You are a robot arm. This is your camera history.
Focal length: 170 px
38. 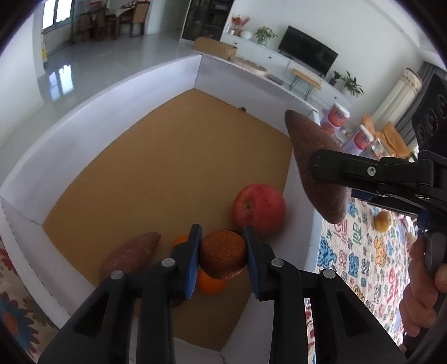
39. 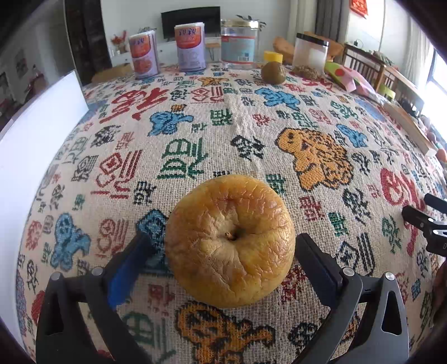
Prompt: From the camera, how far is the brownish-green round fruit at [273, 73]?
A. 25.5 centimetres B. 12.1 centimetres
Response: A.

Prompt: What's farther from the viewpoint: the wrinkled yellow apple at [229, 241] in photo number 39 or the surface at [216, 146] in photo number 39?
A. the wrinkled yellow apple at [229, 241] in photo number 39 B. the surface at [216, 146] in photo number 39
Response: B.

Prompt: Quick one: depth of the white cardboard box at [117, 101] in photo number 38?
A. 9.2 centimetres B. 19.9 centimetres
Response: B.

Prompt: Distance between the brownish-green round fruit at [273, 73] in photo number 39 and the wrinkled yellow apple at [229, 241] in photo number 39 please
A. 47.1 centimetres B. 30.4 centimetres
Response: B.

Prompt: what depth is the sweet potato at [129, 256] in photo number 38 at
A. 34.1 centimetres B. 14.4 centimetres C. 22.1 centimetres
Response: B.

